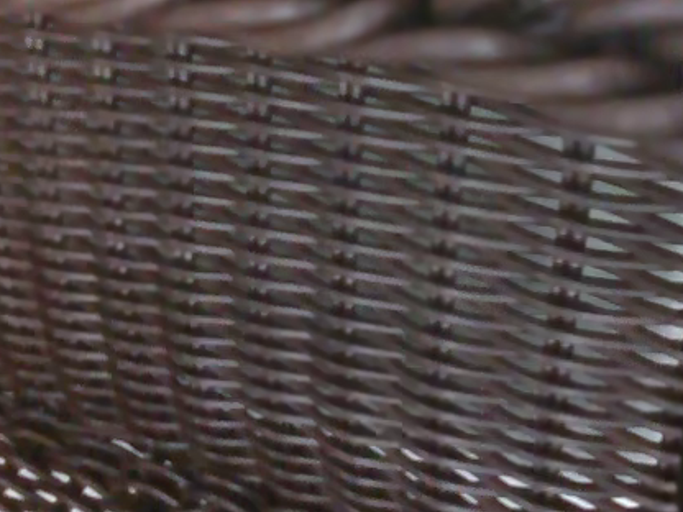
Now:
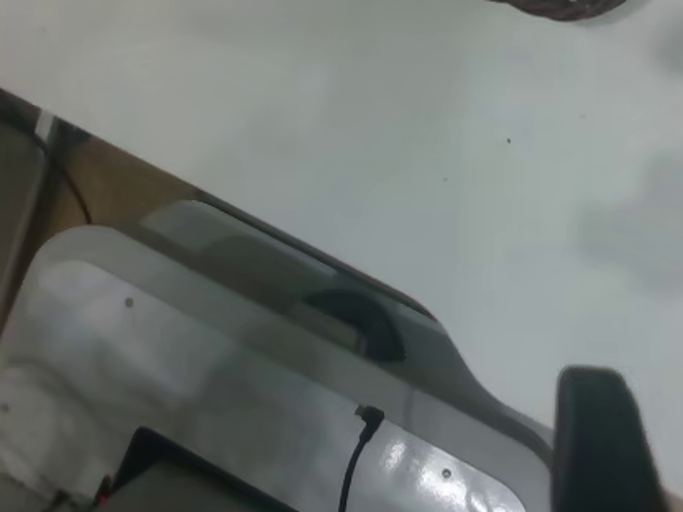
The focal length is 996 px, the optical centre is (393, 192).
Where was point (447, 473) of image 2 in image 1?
out of view
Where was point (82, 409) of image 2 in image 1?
out of view
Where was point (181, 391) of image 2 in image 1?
out of view
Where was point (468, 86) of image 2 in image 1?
out of view
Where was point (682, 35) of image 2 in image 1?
out of view
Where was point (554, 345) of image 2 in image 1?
out of view
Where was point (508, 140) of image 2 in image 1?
out of view
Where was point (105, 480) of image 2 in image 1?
out of view
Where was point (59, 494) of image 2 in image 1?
out of view
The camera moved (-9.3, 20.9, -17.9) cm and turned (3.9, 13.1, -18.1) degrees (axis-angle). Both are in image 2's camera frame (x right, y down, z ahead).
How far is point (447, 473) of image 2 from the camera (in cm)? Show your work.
Same point in image 1: out of view, so can't triangulate
Depth ≈ 78.2 cm
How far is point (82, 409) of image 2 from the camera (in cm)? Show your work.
Same point in image 1: out of view, so can't triangulate
Depth ≈ 86.9 cm
